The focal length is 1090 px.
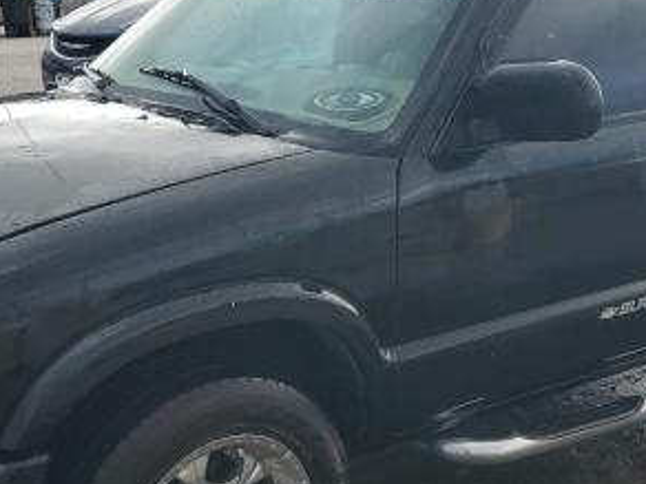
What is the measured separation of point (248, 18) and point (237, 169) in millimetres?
1002

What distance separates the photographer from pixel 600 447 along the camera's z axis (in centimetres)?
412

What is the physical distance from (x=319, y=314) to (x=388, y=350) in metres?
0.30

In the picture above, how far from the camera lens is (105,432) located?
7.89 ft

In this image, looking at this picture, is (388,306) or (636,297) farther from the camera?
(636,297)

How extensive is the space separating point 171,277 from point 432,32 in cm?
109

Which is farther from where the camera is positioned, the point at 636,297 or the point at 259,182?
the point at 636,297

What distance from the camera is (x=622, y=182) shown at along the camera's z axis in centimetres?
327

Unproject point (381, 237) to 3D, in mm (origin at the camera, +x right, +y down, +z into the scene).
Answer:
(149, -10, 2769)

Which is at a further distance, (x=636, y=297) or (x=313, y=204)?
(x=636, y=297)

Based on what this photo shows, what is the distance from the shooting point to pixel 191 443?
248cm

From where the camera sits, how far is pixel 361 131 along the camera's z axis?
2.89 m

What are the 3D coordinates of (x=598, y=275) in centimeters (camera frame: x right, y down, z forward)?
(83, 10, 329)

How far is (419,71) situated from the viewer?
9.69ft

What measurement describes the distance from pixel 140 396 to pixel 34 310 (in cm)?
35

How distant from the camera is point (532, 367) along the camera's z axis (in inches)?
127

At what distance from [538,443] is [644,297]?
2.21 feet

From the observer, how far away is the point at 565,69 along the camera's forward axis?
2810 millimetres

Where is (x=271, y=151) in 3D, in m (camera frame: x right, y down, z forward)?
(-0.13, -0.23, 2.80)

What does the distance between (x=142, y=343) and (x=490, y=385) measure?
119 centimetres

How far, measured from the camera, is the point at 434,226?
286 cm
